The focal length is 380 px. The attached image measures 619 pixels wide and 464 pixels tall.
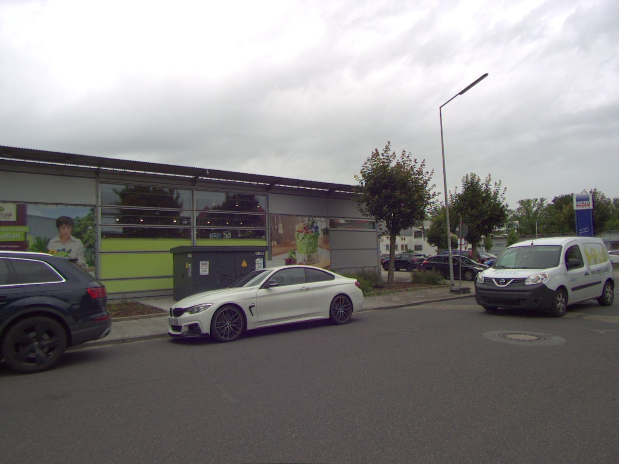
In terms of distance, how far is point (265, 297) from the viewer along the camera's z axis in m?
7.56

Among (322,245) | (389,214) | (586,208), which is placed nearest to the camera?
(389,214)

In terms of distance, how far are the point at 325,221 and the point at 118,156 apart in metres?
10.7

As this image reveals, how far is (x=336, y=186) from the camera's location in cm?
2024

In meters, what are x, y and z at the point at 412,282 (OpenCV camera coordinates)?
(4.74, 2.23, 17.93)

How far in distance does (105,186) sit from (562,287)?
1542 centimetres

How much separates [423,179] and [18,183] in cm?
1605

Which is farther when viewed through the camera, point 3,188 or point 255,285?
point 3,188

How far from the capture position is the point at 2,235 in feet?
39.9

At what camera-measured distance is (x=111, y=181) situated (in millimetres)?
14972

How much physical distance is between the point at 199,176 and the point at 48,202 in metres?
5.65

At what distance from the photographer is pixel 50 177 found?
1313 centimetres

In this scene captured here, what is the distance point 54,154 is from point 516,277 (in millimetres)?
14250

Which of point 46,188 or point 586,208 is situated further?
point 586,208

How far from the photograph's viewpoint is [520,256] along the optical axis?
11.3m

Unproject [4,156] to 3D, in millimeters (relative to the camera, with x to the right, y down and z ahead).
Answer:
(-10151, -2425, 12160)

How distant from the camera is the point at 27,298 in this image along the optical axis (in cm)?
512

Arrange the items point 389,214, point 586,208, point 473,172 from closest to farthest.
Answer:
1. point 389,214
2. point 473,172
3. point 586,208

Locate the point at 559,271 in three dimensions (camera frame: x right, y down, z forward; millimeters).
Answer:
(5756, 874, 9116)

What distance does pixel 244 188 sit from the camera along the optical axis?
17.7 meters

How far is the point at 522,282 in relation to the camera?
30.0 feet

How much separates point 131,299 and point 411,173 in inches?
575

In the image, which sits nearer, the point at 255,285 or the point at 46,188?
the point at 255,285
